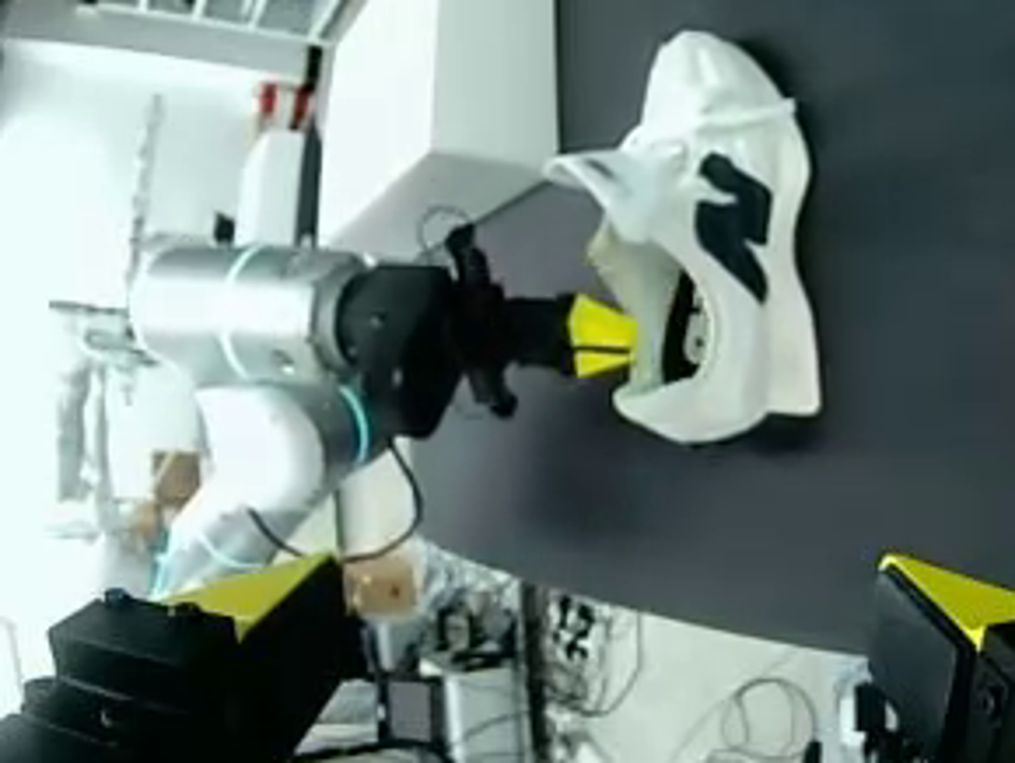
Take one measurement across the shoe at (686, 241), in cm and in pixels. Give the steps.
True span ≈ 13.7 cm
Endpoints: (598, 268), (799, 208)
Span in pixels = √((799 − 598)² + (268 − 208)²) = 210 px
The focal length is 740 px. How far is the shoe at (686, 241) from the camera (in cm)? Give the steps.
Depth = focal length × true span ÷ span in pixels = 740 × 13.7 ÷ 210 = 48.3 cm
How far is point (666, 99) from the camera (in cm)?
50.2
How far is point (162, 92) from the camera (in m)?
4.227
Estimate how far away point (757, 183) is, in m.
0.463
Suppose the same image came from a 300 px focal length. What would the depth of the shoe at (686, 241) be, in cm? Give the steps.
Depth = focal length × true span ÷ span in pixels = 300 × 13.7 ÷ 210 = 19.6 cm
